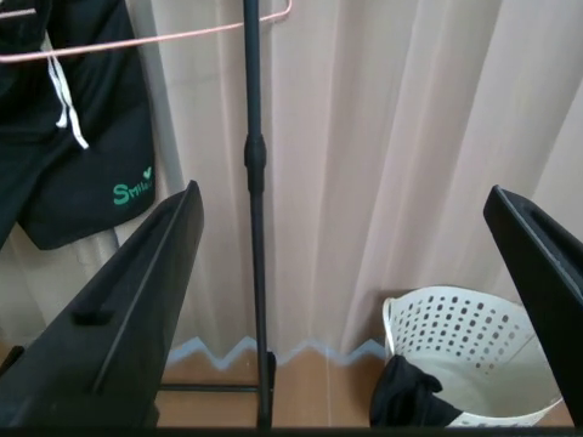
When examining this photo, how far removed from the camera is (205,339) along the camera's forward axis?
1240 mm

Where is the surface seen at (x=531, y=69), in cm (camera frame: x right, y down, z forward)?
(43.0, -26.7, 67.4)

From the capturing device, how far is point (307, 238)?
39.48 inches

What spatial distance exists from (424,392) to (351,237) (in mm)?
381

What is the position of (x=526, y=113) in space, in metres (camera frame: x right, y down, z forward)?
(0.454, -0.203, 0.727)

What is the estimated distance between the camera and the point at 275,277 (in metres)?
1.02

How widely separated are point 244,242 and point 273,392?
19.26 inches

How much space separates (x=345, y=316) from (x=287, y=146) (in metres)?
0.58

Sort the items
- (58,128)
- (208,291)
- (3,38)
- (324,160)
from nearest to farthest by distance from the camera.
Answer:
(3,38) → (58,128) → (324,160) → (208,291)

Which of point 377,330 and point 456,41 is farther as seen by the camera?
point 377,330

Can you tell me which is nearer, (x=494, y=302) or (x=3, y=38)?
(x=3, y=38)

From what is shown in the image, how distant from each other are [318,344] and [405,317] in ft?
1.11

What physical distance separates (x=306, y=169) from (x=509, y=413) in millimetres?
852

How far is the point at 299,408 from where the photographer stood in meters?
1.14

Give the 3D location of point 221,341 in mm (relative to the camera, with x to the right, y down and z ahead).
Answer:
(-214, 379, 1211)

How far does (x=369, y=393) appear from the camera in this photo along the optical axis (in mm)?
1183

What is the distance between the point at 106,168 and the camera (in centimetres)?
73.7

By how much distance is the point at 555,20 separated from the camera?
62.0 cm

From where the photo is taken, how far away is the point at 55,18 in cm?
57.5

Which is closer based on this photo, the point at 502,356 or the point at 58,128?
the point at 58,128

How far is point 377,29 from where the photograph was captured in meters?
0.66

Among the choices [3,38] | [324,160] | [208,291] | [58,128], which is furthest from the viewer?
[208,291]

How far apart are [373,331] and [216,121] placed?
2.689 ft
